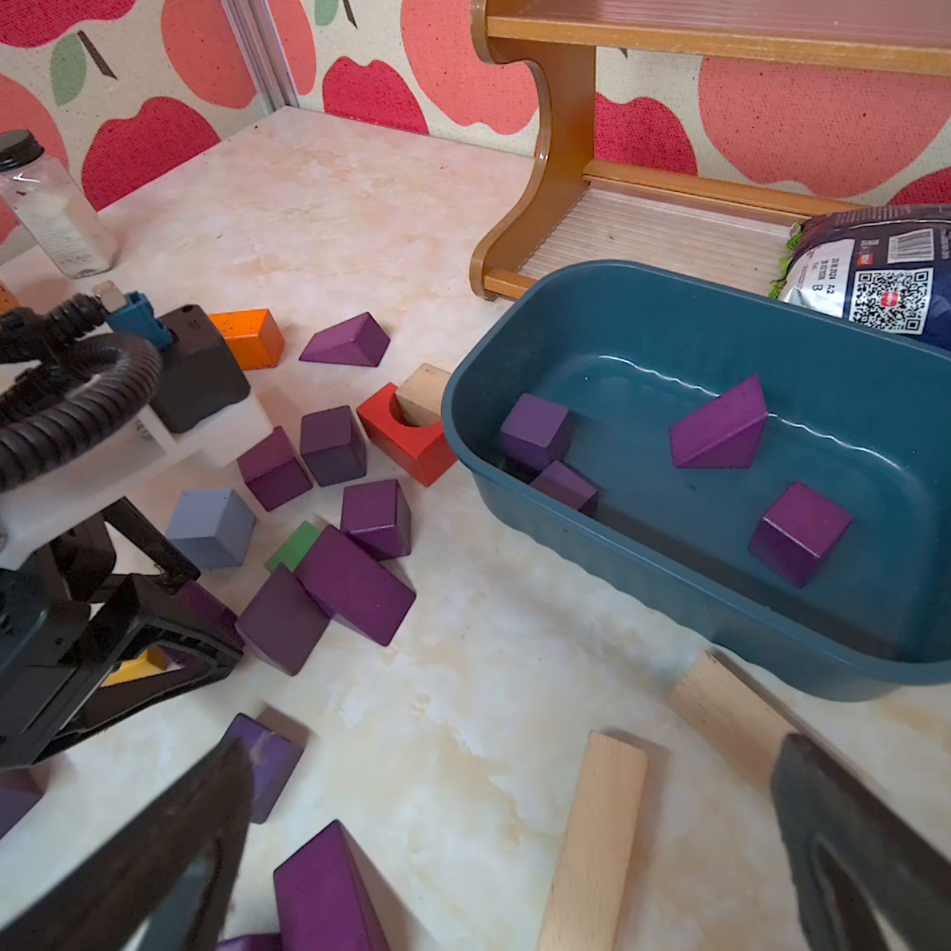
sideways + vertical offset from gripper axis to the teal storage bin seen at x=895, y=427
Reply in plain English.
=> Move the gripper 20cm right and 2cm down.
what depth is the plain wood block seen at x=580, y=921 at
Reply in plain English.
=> 19cm.
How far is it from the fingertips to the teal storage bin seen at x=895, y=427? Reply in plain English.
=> roughly 28cm
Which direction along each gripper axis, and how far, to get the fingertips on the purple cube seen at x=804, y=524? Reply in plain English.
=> The gripper should go 13cm right, 5cm down and 15cm forward.
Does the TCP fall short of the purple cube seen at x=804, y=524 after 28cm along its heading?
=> No.
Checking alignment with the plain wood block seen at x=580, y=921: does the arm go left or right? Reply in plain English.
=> Confirmed: right.
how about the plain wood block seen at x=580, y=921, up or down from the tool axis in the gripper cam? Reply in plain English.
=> The gripper should go down.
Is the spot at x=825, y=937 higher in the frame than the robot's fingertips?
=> No.
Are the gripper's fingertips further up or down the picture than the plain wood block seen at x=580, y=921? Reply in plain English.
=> In the picture, the gripper's fingertips appear further up.
